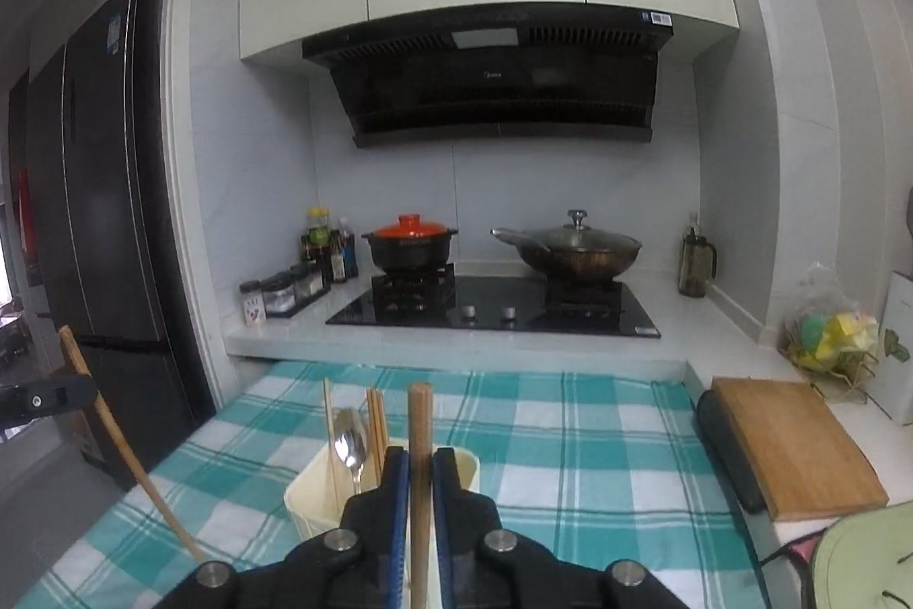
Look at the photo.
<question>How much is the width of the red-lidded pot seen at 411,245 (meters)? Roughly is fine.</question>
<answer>0.21</answer>
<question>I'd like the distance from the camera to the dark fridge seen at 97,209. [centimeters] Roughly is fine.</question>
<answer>86</answer>
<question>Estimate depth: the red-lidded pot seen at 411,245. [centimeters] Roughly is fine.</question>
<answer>98</answer>
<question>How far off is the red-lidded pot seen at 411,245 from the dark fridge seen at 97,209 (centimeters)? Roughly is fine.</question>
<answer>91</answer>
